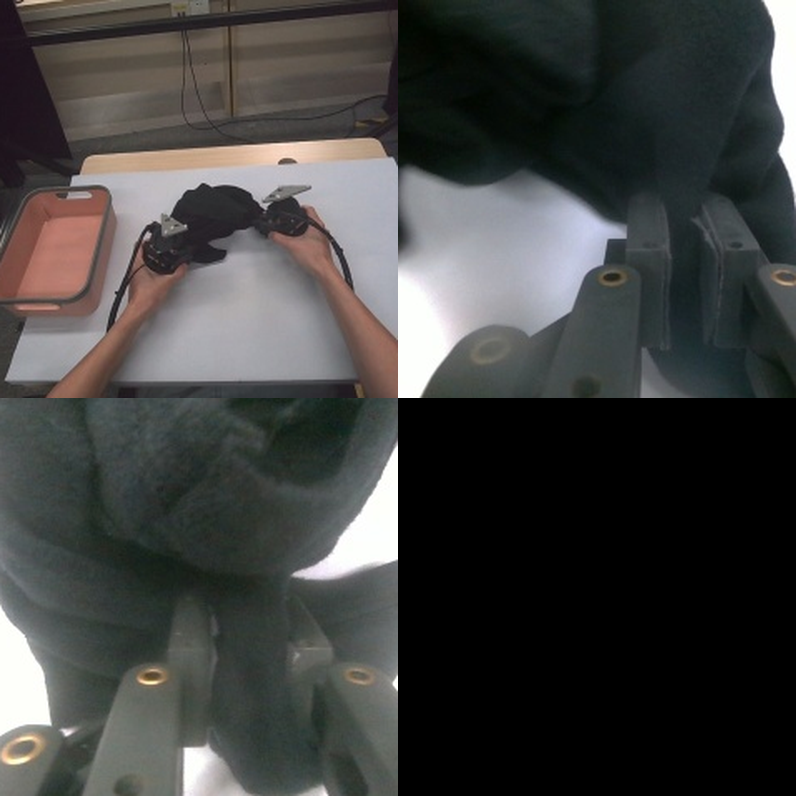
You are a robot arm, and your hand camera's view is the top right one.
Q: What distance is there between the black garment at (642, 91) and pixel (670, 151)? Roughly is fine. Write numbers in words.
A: two centimetres
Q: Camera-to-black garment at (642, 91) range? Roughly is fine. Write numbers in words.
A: ten centimetres
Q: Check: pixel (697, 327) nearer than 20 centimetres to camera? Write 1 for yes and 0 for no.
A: 1
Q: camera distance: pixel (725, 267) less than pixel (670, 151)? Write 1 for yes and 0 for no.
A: 1
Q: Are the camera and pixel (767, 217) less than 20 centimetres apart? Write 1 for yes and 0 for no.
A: 1
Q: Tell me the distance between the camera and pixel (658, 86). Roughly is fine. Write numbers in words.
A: nine centimetres
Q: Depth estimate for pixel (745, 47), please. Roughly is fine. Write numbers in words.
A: eight centimetres
